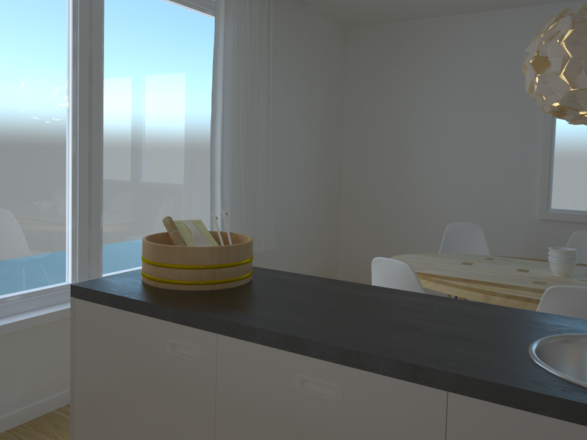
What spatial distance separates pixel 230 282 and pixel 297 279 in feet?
0.85

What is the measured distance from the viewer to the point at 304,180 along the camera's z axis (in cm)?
499

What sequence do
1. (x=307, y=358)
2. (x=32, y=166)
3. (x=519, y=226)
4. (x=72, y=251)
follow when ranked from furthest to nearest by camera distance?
(x=519, y=226)
(x=72, y=251)
(x=32, y=166)
(x=307, y=358)

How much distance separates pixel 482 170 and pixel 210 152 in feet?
8.31

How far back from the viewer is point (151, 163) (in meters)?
3.48

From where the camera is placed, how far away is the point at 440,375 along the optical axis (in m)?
1.13

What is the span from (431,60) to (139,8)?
2.85m

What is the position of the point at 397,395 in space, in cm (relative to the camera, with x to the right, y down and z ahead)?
(22, 37, 119)

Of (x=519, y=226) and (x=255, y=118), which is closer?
(x=255, y=118)

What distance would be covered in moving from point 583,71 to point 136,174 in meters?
2.55

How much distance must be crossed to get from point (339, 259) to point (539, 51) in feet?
10.8

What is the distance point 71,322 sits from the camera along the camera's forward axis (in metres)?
1.75

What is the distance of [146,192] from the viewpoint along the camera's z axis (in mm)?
3473

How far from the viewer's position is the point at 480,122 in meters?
4.87

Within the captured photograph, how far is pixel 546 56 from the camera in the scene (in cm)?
278

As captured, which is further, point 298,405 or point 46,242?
point 46,242

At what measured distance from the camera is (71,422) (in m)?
1.79

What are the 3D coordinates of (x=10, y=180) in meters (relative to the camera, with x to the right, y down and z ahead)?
(-1.41, -0.20, 2.69)

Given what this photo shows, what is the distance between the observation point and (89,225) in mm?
3106

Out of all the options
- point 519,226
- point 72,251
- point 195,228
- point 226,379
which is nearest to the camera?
point 226,379

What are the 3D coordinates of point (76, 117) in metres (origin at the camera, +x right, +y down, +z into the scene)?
(-1.20, -0.56, 2.96)

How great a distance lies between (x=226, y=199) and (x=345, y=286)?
7.25 ft

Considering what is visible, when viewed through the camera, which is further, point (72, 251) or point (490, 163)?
point (490, 163)
